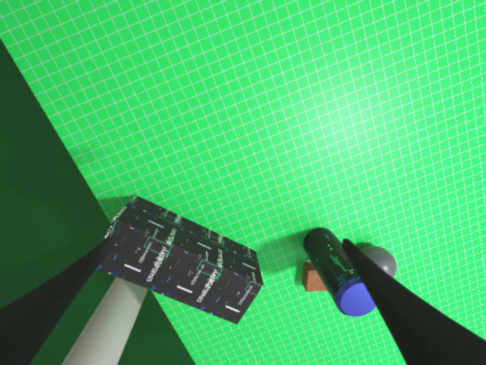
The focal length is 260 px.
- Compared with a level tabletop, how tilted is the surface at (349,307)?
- 0°
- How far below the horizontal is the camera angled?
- 73°
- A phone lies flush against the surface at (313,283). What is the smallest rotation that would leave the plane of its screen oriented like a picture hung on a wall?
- 90°
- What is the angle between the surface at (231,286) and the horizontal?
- 0°
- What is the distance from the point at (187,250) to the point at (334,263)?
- 18.2 centimeters
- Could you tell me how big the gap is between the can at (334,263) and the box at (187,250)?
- 7.6 centimeters
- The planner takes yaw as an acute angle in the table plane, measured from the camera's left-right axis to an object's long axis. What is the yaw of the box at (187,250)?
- 29°
